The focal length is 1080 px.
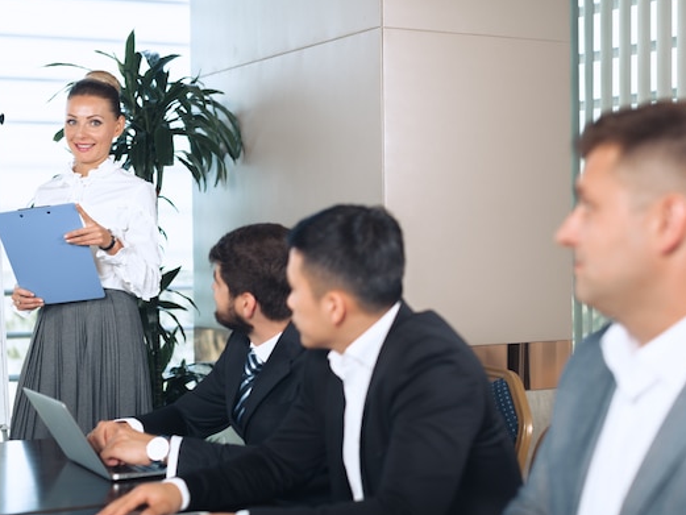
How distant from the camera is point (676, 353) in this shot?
1.40m

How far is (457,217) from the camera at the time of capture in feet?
13.9

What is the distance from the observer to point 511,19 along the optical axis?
431 centimetres

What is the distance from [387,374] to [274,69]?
3.01 metres

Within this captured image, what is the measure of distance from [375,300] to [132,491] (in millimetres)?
566

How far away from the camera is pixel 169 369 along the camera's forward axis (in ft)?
17.4

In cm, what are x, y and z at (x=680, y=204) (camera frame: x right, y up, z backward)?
(42, 7, -134)

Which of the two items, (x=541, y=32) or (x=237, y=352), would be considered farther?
(x=541, y=32)

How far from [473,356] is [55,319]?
2020 millimetres

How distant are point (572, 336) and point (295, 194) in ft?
4.32

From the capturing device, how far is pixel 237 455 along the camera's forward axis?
2399 millimetres

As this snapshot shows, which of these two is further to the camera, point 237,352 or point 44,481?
point 237,352

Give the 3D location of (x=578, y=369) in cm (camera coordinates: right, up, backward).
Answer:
(36, -17, -164)

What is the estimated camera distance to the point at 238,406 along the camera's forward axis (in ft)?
9.25

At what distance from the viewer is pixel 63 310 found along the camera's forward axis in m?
3.59

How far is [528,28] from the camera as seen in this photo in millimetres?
4349

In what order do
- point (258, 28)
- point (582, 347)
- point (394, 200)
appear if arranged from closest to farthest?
1. point (582, 347)
2. point (394, 200)
3. point (258, 28)

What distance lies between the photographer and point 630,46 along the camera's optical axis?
4.31 m

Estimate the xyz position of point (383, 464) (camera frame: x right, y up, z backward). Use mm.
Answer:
(74, -374, -1945)

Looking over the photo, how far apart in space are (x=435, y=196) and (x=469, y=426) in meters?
2.37

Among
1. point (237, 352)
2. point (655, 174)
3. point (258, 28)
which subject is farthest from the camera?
point (258, 28)

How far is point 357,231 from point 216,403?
1.23m

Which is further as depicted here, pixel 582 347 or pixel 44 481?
pixel 44 481
